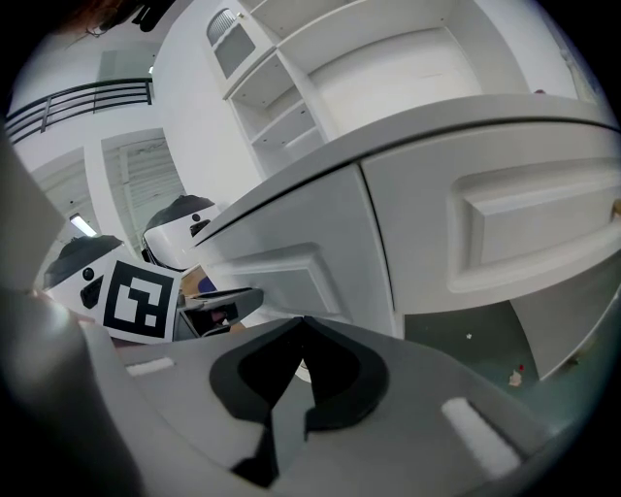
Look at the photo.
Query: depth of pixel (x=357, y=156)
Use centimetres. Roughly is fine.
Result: Approximately 8 cm.
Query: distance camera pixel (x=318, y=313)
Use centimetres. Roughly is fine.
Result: Approximately 17 cm.
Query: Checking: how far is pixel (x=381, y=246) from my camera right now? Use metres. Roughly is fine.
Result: Approximately 0.10 m.
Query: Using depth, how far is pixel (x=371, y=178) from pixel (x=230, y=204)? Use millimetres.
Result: Approximately 1154 mm.
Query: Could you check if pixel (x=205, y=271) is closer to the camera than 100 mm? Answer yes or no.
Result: No.
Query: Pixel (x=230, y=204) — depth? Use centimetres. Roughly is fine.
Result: Approximately 101 cm.
